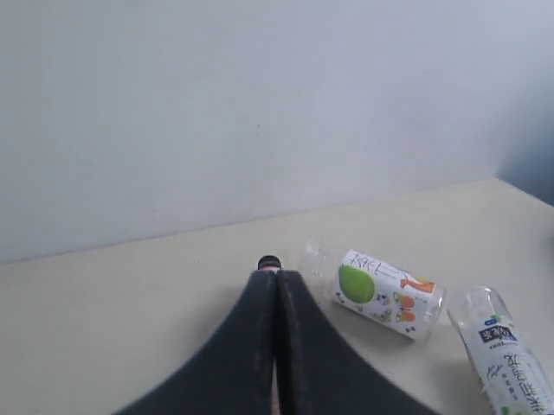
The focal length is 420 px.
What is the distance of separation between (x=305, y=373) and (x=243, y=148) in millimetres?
569

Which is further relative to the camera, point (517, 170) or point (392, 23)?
point (517, 170)

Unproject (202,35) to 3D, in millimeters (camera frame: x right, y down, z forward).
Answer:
(-88, -187, 521)

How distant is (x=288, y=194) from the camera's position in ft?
2.339

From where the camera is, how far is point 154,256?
593 mm

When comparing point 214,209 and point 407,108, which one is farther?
point 407,108

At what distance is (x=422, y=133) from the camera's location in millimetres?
794

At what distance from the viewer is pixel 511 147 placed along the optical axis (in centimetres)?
95.1

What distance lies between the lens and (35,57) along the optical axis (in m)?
0.453

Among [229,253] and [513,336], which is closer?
[513,336]

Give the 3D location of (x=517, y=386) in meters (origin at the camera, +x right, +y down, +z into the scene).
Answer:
(0.227, 0.187, 0.403)

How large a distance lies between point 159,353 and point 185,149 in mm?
265

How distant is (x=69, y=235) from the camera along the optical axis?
0.569 metres

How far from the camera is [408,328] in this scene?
1.648ft

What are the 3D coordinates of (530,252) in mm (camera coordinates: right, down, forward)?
(429, 108, 726)

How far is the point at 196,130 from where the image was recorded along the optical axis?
0.582 m

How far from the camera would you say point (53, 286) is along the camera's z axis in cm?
51.9

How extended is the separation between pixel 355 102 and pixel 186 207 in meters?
0.313

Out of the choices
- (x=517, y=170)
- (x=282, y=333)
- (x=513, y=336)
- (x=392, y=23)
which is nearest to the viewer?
(x=282, y=333)

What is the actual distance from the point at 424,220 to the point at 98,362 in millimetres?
580

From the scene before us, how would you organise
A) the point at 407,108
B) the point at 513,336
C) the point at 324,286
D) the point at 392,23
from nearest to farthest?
1. the point at 513,336
2. the point at 324,286
3. the point at 392,23
4. the point at 407,108

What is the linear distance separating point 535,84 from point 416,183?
0.320 m

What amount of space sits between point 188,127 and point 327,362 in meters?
0.528
